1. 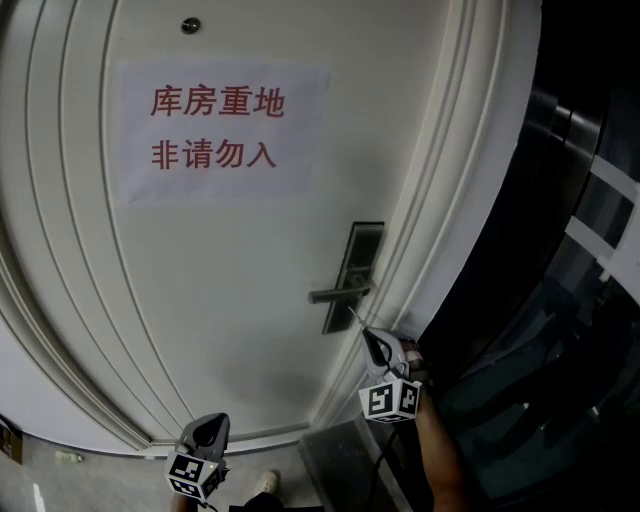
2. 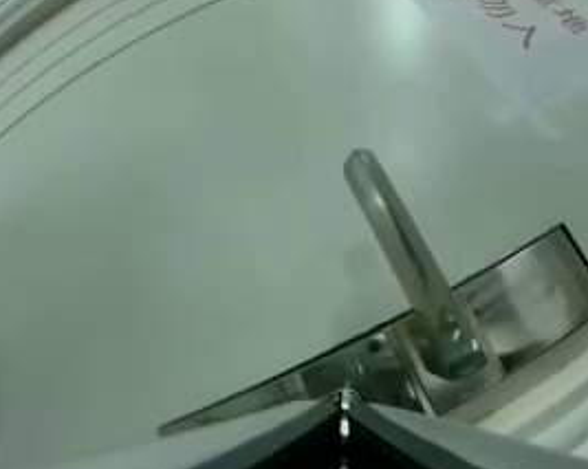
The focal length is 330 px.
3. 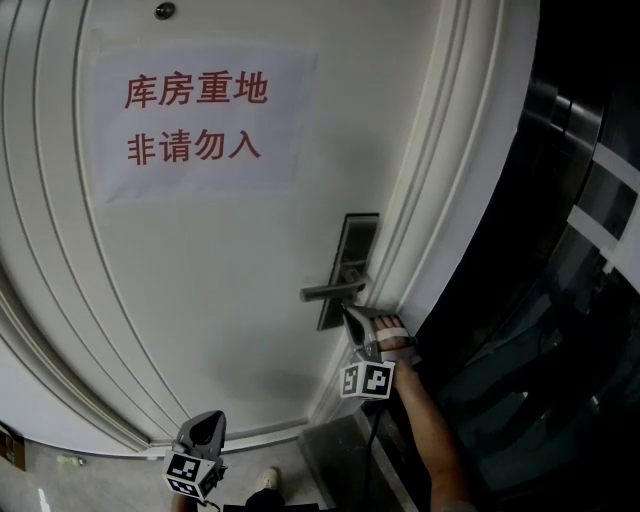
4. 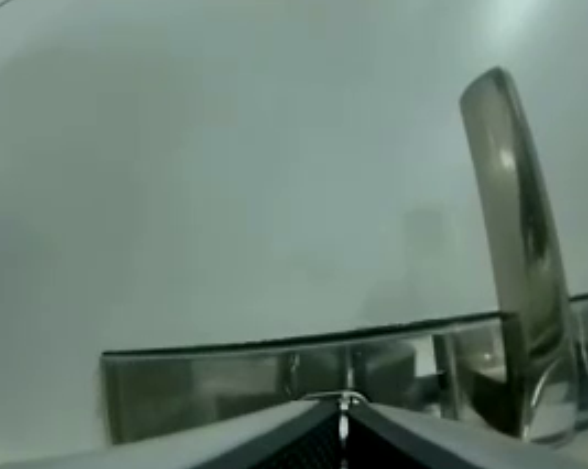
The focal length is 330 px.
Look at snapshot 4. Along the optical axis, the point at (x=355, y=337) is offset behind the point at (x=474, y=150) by 1.7 inches.
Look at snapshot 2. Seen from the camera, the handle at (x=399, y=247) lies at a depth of 6.4 inches.
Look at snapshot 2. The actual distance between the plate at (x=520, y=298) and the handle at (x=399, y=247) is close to 4.1 inches.
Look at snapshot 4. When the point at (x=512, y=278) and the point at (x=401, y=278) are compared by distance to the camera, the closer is the point at (x=512, y=278).
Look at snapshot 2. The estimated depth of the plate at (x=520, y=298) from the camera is 7.3 inches.
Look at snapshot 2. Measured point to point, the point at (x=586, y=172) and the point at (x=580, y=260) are 3.2 inches apart.
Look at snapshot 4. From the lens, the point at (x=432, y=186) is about 6.4 inches away.
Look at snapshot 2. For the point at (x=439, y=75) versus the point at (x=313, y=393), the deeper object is the point at (x=439, y=75).
